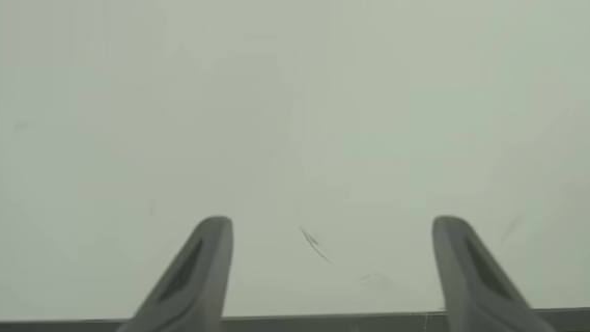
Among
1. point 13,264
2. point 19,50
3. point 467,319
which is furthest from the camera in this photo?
point 13,264

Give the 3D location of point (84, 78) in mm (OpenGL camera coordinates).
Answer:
(-234, 99, -590)

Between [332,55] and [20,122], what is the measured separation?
38.1 centimetres

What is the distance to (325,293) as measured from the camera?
0.737 metres

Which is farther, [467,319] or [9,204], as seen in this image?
[9,204]

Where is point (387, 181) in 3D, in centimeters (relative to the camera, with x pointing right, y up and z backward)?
(11.8, -1.9, -62.8)

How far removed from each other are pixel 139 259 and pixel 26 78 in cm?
27.9

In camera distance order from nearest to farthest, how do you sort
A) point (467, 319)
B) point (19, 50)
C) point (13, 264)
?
point (467, 319), point (19, 50), point (13, 264)

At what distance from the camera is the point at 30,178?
0.669m

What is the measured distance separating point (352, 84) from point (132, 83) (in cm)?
24.8

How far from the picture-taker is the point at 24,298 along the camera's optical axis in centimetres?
78.4

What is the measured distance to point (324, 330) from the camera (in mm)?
735

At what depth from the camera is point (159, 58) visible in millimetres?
571

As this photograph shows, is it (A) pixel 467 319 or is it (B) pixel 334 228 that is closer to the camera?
(A) pixel 467 319

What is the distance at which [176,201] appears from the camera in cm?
67.1

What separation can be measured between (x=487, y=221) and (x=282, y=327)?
33.1cm

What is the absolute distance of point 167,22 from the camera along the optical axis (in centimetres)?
54.8

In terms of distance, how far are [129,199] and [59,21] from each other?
0.764ft

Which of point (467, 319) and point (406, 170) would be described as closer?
point (467, 319)

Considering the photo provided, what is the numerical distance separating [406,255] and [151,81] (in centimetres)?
39.8

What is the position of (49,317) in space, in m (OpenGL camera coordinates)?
(-0.369, -0.230, -0.799)

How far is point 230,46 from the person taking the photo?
0.557m

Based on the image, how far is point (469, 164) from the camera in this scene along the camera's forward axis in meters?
0.607
